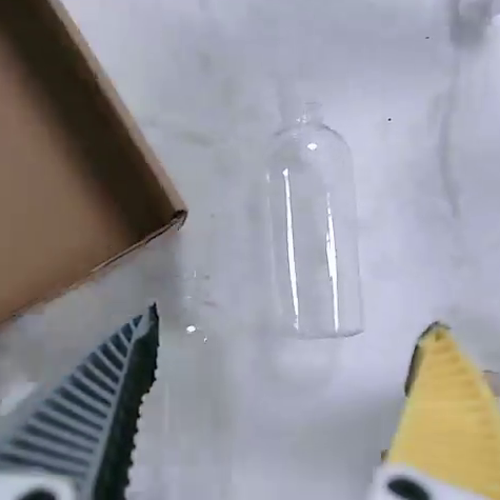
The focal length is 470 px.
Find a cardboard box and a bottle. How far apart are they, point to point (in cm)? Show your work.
Cardboard box: at (28, 179), depth ≈ 24.5 cm
Bottle: at (308, 183), depth ≈ 25.6 cm
Difference across the image ≈ 14.7 cm
Depth difference = 25.6 - 24.5 = 1.1 cm
Distance = sqrt(difference across the image^2 + depth difference^2) = sqrt(14.7^2 + 1.1^2) = 14.7 cm
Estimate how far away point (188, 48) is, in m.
0.26
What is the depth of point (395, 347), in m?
0.25
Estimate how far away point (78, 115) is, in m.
0.25
